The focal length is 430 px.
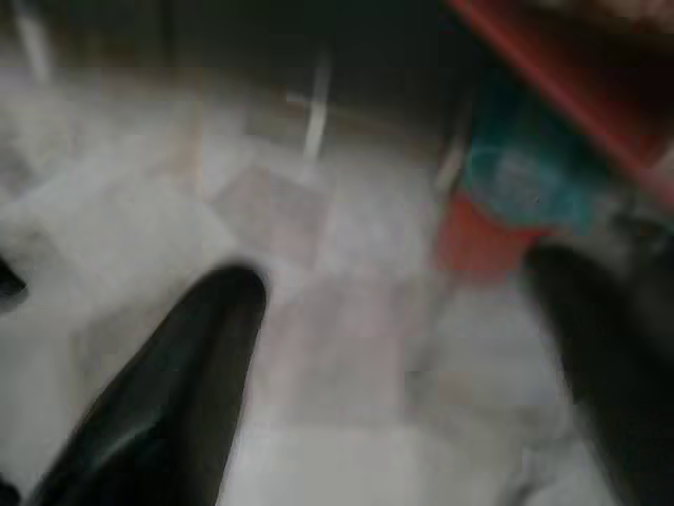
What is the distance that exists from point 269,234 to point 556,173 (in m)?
0.610

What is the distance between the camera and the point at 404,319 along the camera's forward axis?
85.8 cm

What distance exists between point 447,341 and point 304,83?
0.611 m

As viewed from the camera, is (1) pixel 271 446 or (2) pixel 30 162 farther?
(2) pixel 30 162

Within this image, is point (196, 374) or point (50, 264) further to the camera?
point (50, 264)

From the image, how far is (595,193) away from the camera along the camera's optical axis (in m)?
0.852

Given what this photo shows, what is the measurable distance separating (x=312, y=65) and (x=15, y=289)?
2.304 feet

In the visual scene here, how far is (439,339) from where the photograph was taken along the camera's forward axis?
84.7 cm

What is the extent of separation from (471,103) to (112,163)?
812mm

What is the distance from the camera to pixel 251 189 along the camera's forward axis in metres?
1.006

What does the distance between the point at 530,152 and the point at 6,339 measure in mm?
1096

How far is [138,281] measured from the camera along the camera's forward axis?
0.807 m

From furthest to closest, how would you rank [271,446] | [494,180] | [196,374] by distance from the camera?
[494,180], [271,446], [196,374]

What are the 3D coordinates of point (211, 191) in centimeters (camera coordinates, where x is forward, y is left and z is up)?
(97.6, 29.5, 13.5)

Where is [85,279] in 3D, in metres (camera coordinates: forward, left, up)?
(0.795, 0.478, -0.056)

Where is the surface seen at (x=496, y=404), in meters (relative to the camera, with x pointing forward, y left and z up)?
(0.796, -0.295, -0.290)

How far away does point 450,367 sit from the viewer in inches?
32.17

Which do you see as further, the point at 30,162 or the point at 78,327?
the point at 30,162

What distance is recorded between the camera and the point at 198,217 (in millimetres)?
919

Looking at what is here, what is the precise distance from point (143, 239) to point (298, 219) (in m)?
0.329

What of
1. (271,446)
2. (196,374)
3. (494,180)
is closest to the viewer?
(196,374)

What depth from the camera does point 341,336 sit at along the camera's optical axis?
812mm

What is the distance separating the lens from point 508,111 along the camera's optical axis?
0.894 m
